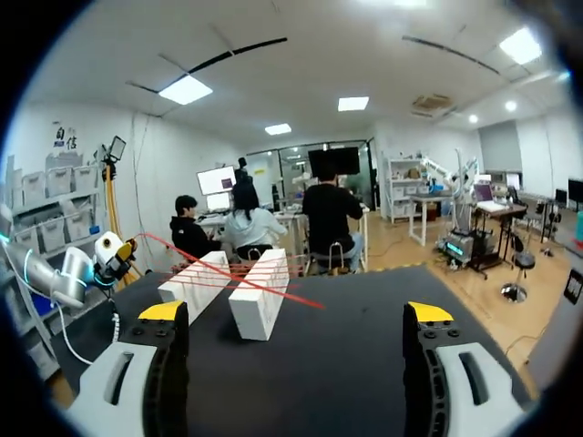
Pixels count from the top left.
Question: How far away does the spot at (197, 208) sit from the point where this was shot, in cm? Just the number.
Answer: 354.7

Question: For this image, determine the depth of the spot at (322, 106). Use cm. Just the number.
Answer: 338.4

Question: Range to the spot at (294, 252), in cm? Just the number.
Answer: 221.2

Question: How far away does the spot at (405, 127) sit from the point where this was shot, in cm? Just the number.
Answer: 392.3

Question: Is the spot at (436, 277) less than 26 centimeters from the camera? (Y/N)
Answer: N

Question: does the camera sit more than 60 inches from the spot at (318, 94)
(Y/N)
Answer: Y

